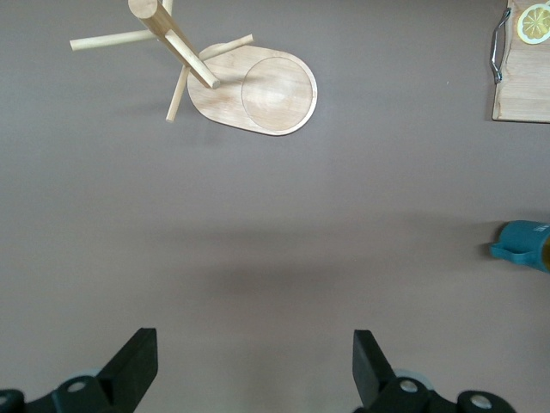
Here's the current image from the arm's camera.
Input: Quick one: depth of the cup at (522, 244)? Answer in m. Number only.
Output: 0.541
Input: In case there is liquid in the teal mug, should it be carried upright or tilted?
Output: Upright
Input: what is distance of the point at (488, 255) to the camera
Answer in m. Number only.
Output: 0.620
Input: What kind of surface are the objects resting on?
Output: A plain grey surface
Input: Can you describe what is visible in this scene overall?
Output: A wooden stand with several pegs and a rounded base is at the top, and a teal mug is at the right edge. A wooden board or tray with a metal handle and a citrus slice is partly visible in the top right corner. Two black gripper fingers reach in from the bottom.
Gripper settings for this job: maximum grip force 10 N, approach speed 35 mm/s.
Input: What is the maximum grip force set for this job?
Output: The maximum grip force is 10 N.
